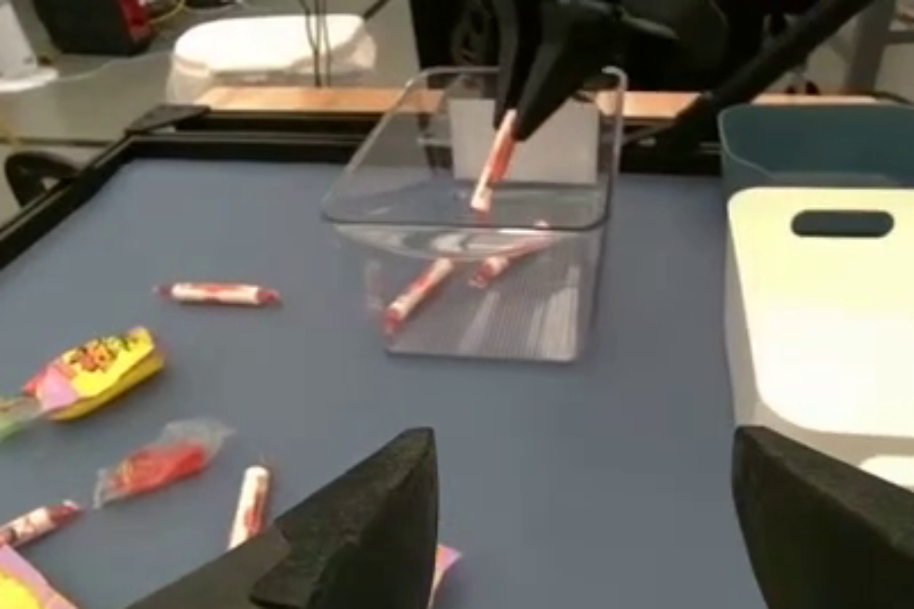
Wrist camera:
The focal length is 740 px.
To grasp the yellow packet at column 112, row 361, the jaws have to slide left.
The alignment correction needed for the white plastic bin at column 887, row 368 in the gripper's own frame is 20.0 centimeters right and 10.0 centimeters down.
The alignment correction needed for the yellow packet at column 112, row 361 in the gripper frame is 25.1 centimeters left and 10.3 centimeters down.
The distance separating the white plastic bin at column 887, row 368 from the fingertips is 36.8 centimeters.
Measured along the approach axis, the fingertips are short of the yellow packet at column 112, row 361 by 30.9 centimeters.
